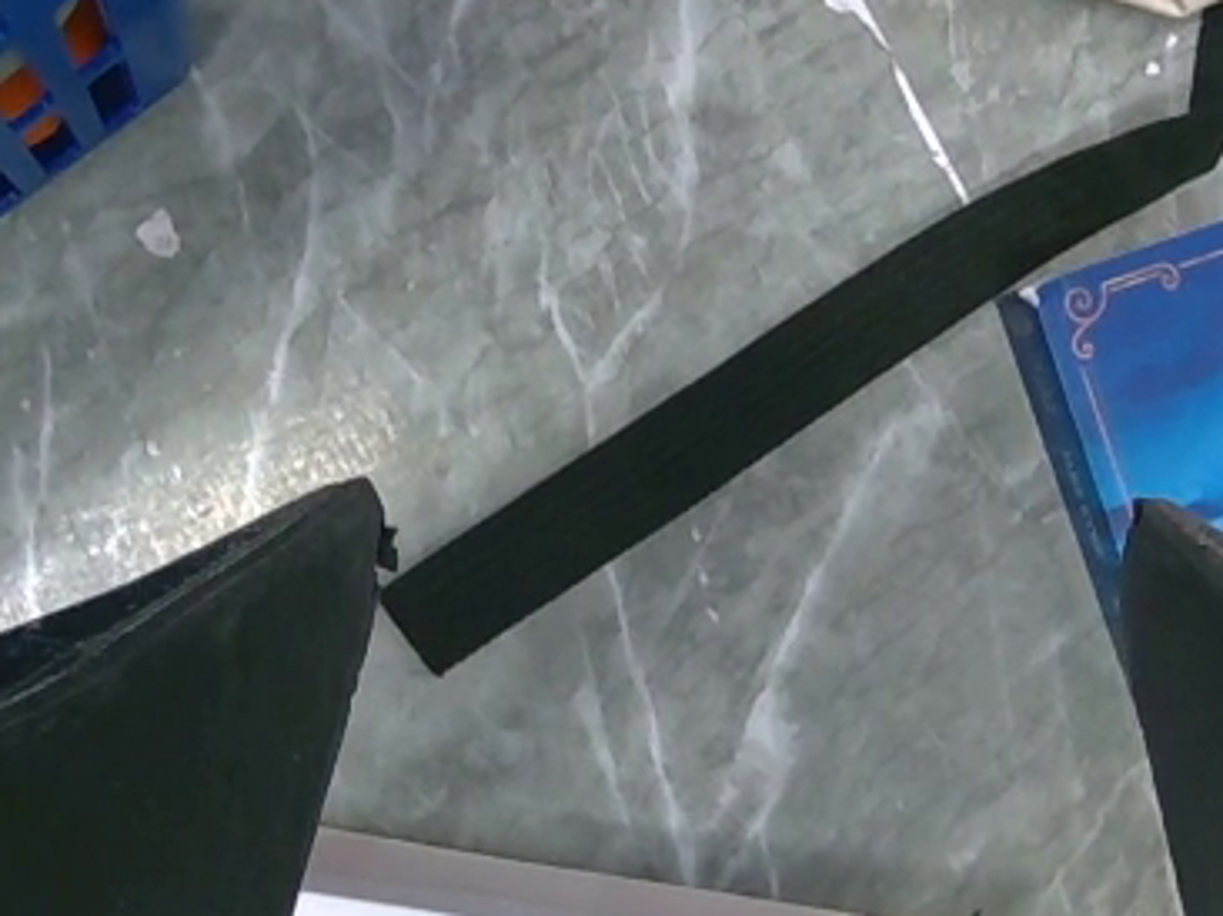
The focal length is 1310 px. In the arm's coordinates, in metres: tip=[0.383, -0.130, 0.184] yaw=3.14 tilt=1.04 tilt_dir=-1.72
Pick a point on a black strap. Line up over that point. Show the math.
Black strap: pixel (569, 526)
Spot straight below the gripper: (598, 537)
Error right in the picture: about -0.007 m
Error up in the picture: about 0.003 m
Picture right, in the arm's axes = (cos(yaw), sin(yaw)) = (cos(3.14), sin(3.14)) = (-1.000, 0.002)
Picture up, in the arm's axes = (-sin(yaw), cos(yaw)) = (-0.002, -1.000)
Move = error right * picture right + error up * picture up = -0.007 * (-1.000, 0.002) + 0.003 * (-0.002, -1.000) = (0.007, -0.003) m
New position = tip + move = (0.383, -0.130) + (0.007, -0.003) = (0.390, -0.133) m
Length of the move = sqrt(0.007^2 + (-0.003)^2) = 0.008 m
Lined up before moving (within 0.02 m)? 0.008 < 0.02, so yes
